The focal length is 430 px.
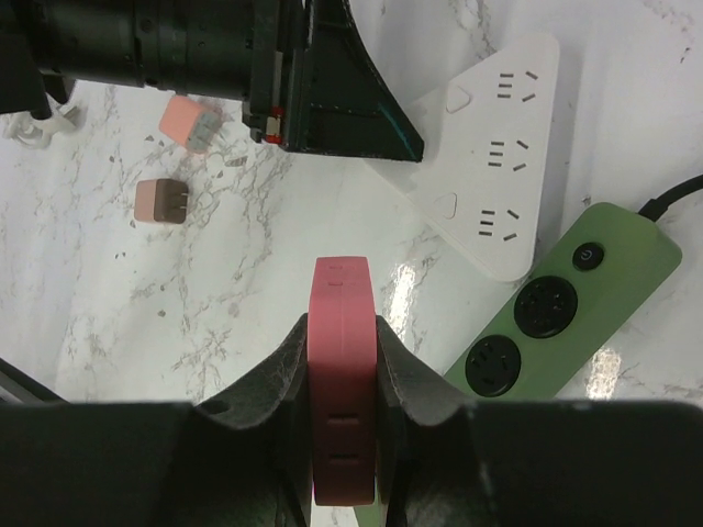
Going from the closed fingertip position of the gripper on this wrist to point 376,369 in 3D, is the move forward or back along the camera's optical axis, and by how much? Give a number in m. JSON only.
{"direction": "back", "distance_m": 0.055}

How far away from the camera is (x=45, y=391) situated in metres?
0.507

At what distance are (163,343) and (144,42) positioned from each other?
0.295 meters

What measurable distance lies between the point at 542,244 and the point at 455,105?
10.3 cm

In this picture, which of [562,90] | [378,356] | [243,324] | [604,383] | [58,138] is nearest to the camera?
[378,356]

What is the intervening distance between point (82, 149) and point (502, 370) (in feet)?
1.695

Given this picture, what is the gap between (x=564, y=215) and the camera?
26.9 cm

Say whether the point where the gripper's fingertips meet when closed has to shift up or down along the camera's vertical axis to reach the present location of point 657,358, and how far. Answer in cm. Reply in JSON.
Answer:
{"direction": "down", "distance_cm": 3.3}

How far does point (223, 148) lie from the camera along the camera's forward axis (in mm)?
401

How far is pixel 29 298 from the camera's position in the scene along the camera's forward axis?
534 mm

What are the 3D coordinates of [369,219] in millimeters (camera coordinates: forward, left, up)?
(329, -15, 35)

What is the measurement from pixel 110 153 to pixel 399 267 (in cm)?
36.7

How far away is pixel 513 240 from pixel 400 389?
19.2cm

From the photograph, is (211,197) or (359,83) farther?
(211,197)

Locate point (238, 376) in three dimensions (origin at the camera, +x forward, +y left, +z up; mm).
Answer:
(377, 97, -98)

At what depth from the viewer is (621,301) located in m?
0.221

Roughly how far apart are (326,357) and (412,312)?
212 millimetres

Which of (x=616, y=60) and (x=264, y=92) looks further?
(x=616, y=60)

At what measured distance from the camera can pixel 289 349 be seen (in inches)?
4.21

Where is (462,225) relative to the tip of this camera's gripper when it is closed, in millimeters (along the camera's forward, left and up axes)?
(110, -70, 44)

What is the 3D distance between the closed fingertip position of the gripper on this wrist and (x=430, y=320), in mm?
166

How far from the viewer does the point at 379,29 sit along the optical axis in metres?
0.335

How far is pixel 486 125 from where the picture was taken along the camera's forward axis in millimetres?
258

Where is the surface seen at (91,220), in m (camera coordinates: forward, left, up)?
(0.485, 0.293, 0.051)

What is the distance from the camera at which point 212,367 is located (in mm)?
391

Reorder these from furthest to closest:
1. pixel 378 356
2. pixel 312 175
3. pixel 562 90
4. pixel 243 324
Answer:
pixel 243 324 → pixel 312 175 → pixel 562 90 → pixel 378 356
